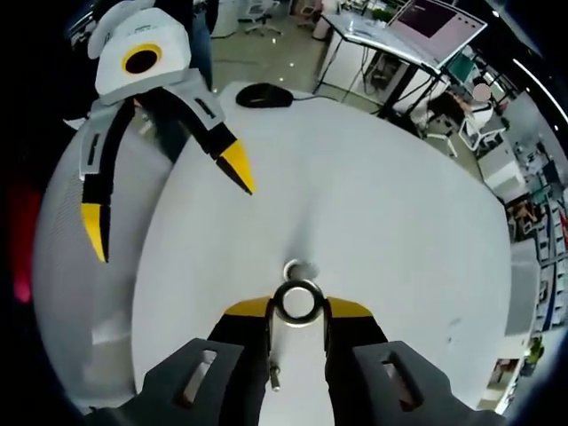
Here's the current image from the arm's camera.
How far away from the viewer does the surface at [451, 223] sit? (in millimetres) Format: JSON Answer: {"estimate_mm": 314}
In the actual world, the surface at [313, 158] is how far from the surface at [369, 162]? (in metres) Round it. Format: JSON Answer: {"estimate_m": 0.11}
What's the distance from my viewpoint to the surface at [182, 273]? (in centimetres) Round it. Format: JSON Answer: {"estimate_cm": 21}
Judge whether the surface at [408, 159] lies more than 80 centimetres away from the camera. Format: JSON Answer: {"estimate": false}
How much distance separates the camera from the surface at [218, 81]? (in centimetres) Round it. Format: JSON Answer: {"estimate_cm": 147}
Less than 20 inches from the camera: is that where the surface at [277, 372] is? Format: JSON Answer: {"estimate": true}
